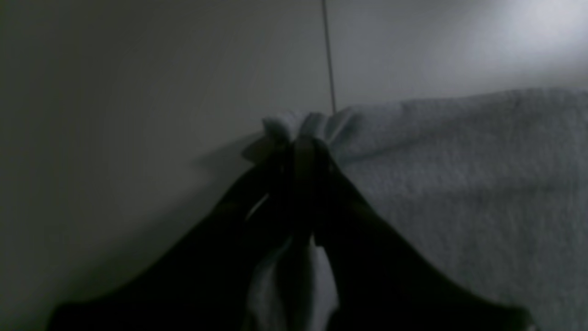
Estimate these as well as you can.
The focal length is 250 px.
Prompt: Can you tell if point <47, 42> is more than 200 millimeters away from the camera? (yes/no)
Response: no

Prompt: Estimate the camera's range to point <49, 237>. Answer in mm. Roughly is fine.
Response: approximately 96 millimeters

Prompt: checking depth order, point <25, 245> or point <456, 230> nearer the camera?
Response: point <25, 245>

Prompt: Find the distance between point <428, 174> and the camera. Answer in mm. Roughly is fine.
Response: approximately 128 millimeters

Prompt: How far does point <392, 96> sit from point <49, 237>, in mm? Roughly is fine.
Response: approximately 161 millimeters

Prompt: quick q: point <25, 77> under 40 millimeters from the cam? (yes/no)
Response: no

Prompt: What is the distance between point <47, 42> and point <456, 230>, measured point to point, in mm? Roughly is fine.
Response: approximately 203 millimeters

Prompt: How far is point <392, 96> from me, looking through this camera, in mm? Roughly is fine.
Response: approximately 126 millimeters

